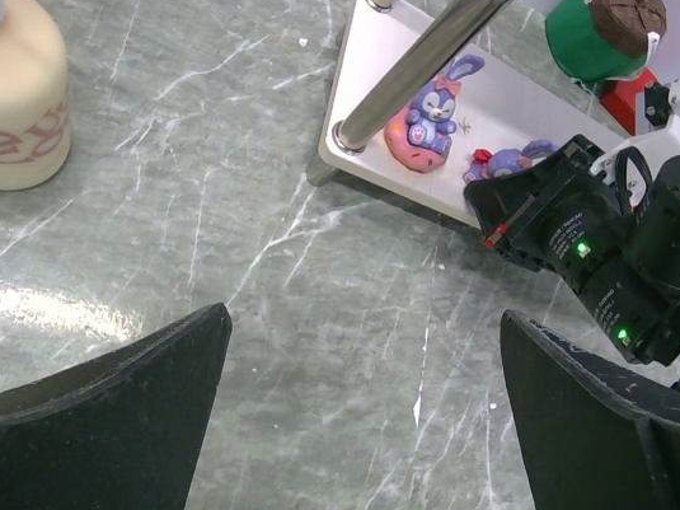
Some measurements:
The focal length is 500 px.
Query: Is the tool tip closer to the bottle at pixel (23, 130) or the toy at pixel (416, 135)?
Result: bottle
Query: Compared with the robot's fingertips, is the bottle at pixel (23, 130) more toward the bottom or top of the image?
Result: Top.
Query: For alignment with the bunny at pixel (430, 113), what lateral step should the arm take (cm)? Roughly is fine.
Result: right: 4
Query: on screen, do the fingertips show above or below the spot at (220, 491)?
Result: Above.
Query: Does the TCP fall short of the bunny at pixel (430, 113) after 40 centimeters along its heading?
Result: No.
